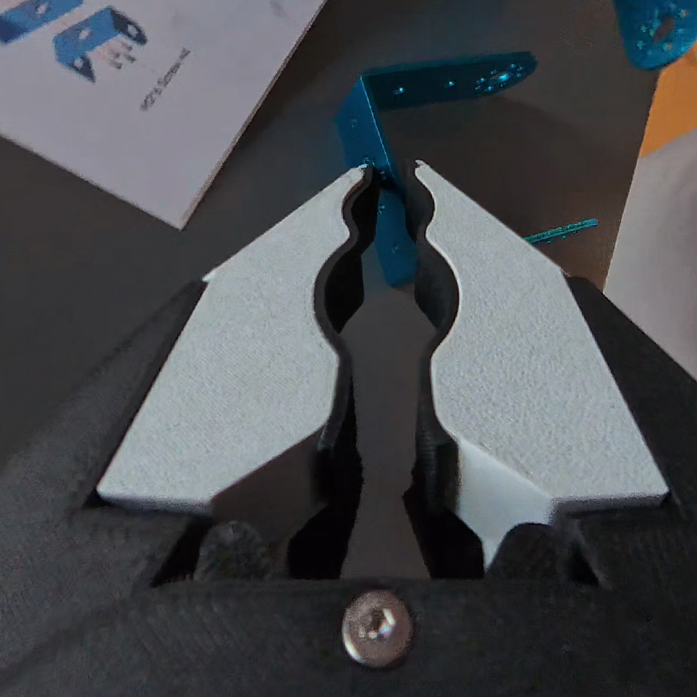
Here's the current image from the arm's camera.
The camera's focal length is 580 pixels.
Depth difference? point (x=72, y=228) vs. point (x=229, y=469). Measure in millimetres. Digits only.
Answer:
70
Calculate the distance from point (x=229, y=469) to point (x=72, y=228). Measure in millimetres. Digits only.
Answer:
98
Say the depth of point (x=549, y=125). Measure in millimetres. Digits only.
Answer:
185
I'd like to know the distance between point (x=245, y=314) and point (x=140, y=234). Measure in millimetres. Digits only.
Answer:
71
Assess if point (x=140, y=234) is at a larger distance from the camera than point (x=245, y=314).
Answer:
yes
Check if point (x=347, y=255) is closer to camera than point (x=60, y=470).
Answer:
no
How far is point (x=347, y=255) from point (x=60, y=470) (millimetres)? Digits only.
Answer:
52
